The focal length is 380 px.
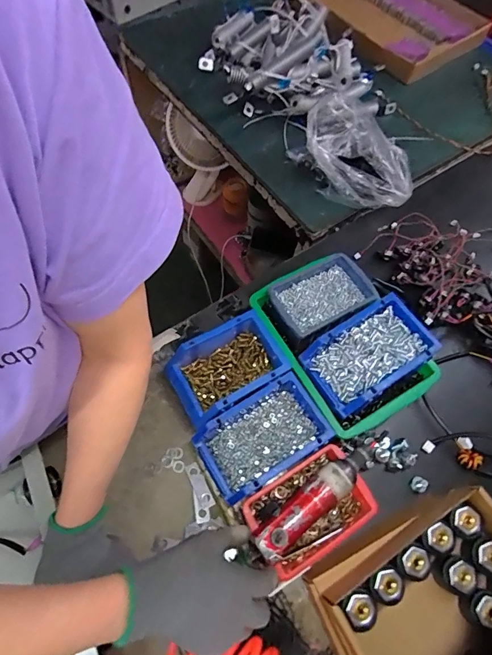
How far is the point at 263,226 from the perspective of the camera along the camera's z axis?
107.8 centimetres

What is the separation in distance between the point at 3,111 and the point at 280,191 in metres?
0.63

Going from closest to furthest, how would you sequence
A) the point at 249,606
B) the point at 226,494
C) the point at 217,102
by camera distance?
the point at 249,606 < the point at 226,494 < the point at 217,102

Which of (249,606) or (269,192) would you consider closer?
(249,606)

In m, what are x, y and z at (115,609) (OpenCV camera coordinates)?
(-0.105, 0.226, 0.308)

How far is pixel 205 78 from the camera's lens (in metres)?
0.87

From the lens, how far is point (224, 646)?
341 millimetres

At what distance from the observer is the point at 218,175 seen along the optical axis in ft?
3.84

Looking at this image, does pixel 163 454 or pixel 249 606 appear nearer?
pixel 249 606

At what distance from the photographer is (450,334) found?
2.111ft

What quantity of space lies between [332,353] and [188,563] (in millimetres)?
301

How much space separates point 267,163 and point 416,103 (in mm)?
425

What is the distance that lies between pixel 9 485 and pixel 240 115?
31.47 inches

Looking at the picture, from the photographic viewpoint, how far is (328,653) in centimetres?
45.4

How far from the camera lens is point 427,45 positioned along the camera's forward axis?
0.96m

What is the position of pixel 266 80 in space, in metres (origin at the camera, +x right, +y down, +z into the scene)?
(0.040, -0.491, 0.764)

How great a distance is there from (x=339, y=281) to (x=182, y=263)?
94.3 centimetres

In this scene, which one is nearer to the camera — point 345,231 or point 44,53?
point 44,53

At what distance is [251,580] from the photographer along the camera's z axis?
367mm

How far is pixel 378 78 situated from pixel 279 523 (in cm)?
98.1

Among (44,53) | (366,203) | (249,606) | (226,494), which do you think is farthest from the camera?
(366,203)

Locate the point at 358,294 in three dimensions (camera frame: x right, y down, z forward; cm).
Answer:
(17.1, -5.0, 58.5)

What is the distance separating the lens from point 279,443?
1.681 ft
